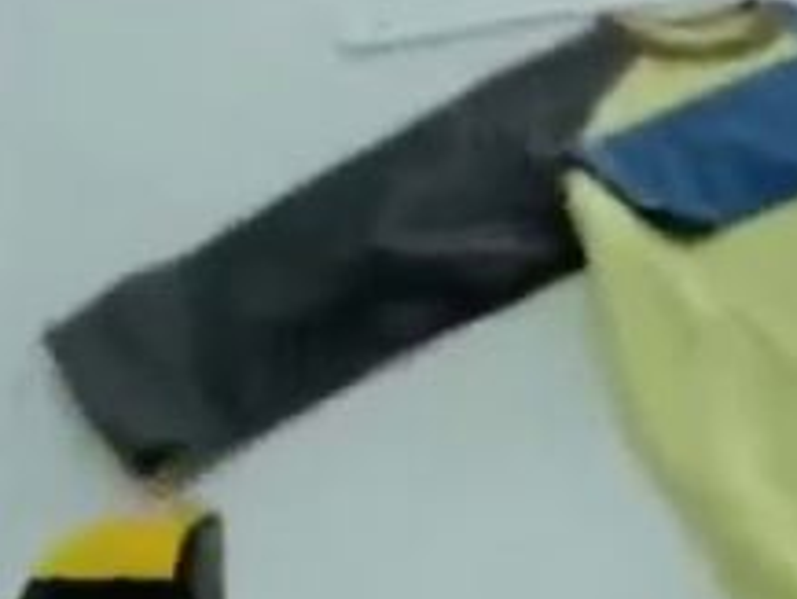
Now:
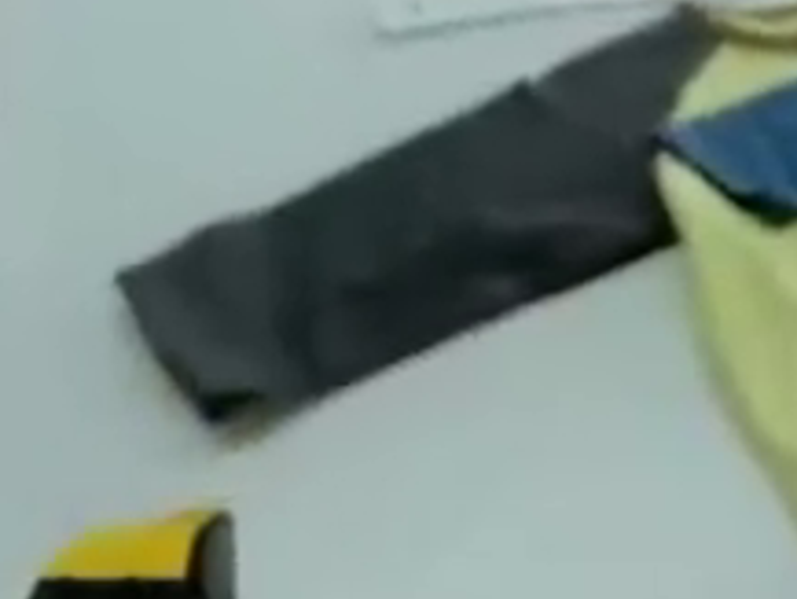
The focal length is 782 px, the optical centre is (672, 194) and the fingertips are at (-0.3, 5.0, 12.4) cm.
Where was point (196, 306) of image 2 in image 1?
[120, 358]
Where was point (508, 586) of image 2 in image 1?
out of view
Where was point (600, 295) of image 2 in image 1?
[509, 323]
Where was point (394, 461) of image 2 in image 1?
[308, 503]
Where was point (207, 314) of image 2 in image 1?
[130, 365]
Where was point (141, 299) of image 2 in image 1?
[68, 354]
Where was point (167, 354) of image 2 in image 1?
[93, 409]
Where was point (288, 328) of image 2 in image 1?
[207, 374]
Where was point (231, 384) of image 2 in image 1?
[155, 435]
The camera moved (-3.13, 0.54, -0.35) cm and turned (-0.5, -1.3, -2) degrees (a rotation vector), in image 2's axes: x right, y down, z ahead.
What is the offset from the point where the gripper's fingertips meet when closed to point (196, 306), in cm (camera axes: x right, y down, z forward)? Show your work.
In image 1: (120, 358)
Lens distortion: too large to triangulate
Depth by eye ≈ 27.3 cm
Right of the camera ≈ -19.4 cm
Down from the camera ≈ 4.6 cm
Offset = (right, down, depth) - fingertips = (-19.4, 4.6, 27.3) - (-0.3, 5.0, 12.4) = (-19.1, -0.4, 14.9) cm
Between the fingers? no
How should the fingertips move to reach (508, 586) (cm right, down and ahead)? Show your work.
In image 1: out of view, so can't triangulate
Depth by eye ≈ 21.7 cm
Right of the camera ≈ -5.1 cm
Down from the camera ≈ 12.1 cm
Offset = (right, down, depth) - fingertips = (-5.1, 12.1, 21.7) - (-0.3, 5.0, 12.4) = (-4.8, 7.1, 9.3) cm
Between the fingers? no
